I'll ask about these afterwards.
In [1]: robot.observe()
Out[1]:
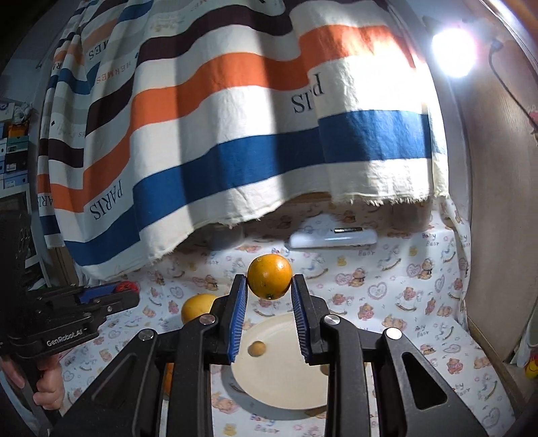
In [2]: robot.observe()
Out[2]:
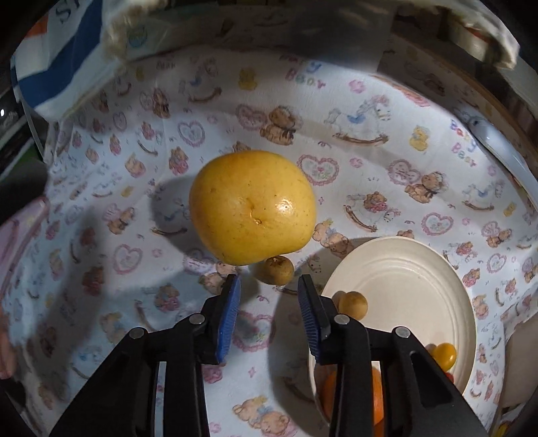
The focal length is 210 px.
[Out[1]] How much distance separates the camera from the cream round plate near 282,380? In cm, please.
22.0 centimetres
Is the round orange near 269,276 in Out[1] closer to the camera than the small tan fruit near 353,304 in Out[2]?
Yes
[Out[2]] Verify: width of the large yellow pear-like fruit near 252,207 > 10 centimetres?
No
